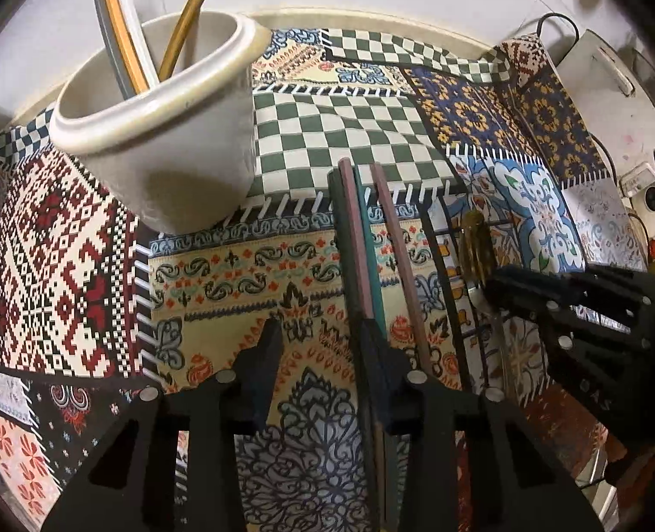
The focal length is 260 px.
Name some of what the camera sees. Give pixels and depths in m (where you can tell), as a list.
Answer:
- cable [576,31]
- socket strip [636,181]
- white cup [184,155]: 0.077 m

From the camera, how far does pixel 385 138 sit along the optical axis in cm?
16.9

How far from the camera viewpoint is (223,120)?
78 millimetres

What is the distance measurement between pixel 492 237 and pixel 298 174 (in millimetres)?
140

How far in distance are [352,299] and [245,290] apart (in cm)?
5.5

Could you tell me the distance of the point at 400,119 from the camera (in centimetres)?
18.1

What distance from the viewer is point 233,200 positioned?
5.11 inches

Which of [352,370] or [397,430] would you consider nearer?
[397,430]

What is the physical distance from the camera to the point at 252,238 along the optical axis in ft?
0.45

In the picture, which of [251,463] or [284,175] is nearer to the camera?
[251,463]

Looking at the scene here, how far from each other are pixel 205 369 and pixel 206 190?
0.09 meters

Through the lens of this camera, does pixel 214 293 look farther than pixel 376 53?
No

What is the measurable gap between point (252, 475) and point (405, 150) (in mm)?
224

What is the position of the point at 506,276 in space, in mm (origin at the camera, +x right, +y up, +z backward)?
(103, -7, -127)

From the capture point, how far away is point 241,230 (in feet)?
0.45

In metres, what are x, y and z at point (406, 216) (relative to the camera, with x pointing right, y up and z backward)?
(0.049, 0.031, -0.156)

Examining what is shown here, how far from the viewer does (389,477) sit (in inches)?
4.30

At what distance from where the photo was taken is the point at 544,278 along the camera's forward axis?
0.11 meters
